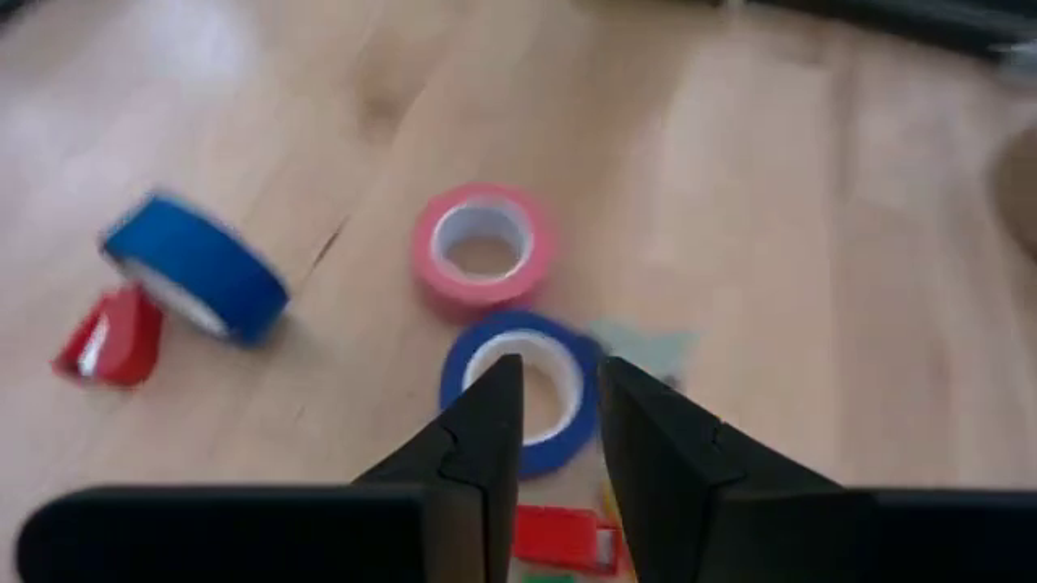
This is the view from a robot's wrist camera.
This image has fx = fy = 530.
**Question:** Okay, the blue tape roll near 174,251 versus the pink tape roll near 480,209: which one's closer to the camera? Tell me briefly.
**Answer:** The blue tape roll sits closer.

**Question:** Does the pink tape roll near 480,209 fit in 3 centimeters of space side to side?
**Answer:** no

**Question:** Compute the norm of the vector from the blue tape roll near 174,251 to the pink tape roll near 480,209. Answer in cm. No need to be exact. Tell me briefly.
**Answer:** It's about 12 centimeters.

